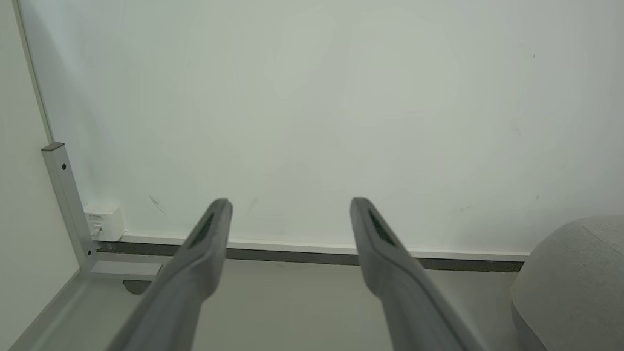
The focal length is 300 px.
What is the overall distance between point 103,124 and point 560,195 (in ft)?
3.89

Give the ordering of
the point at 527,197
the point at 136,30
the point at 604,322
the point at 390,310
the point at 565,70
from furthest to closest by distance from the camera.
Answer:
1. the point at 527,197
2. the point at 565,70
3. the point at 136,30
4. the point at 604,322
5. the point at 390,310

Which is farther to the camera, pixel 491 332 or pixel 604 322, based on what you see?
pixel 491 332

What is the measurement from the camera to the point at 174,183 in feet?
2.42

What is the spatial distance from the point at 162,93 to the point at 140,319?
2.283 ft

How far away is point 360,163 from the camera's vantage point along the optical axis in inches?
29.46

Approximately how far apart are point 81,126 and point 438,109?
2.785ft

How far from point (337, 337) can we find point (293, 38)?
26.03 inches

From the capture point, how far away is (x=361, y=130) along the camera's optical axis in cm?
71.4

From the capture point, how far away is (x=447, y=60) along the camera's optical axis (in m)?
0.66

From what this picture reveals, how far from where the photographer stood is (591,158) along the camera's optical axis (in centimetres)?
77.8

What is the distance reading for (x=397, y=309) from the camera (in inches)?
2.86

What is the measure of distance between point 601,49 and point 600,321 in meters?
0.57

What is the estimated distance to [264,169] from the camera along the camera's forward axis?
2.425ft

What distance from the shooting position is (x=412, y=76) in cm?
67.0

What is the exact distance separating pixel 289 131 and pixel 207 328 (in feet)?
1.61

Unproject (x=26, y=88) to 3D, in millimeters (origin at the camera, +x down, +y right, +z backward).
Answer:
(-161, -521, -480)

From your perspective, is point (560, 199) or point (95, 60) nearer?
point (95, 60)

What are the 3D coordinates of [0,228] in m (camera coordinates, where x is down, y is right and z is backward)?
(0.088, -0.522, -0.427)

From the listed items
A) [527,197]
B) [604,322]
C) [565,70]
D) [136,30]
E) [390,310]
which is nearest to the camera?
[390,310]

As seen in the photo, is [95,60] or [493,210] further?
[493,210]

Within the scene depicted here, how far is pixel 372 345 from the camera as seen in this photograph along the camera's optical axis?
0.65m

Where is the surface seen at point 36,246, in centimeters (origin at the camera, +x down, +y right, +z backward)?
(13.7, -53.2, -50.4)
